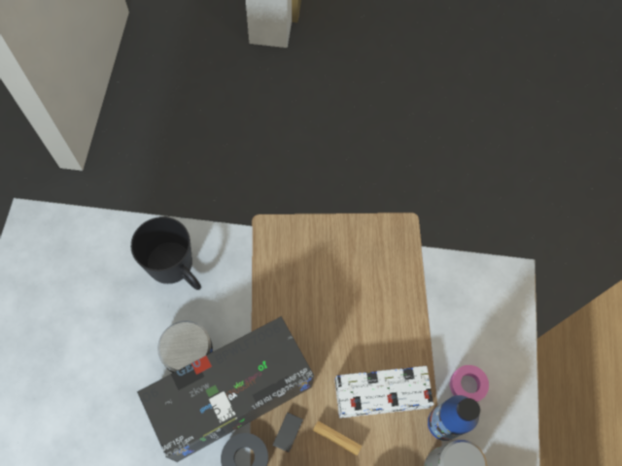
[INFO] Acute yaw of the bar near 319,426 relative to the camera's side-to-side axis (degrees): 29 degrees
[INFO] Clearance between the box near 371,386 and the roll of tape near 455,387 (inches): 1.6 inches
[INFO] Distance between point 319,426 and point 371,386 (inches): 4.0 inches
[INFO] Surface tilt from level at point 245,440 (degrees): 0 degrees
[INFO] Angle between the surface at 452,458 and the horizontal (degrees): 0 degrees
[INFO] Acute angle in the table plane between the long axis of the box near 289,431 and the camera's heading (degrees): 19 degrees
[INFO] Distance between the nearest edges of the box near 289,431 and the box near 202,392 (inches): 0.6 inches
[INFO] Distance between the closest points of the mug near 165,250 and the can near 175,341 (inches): 2.0 inches
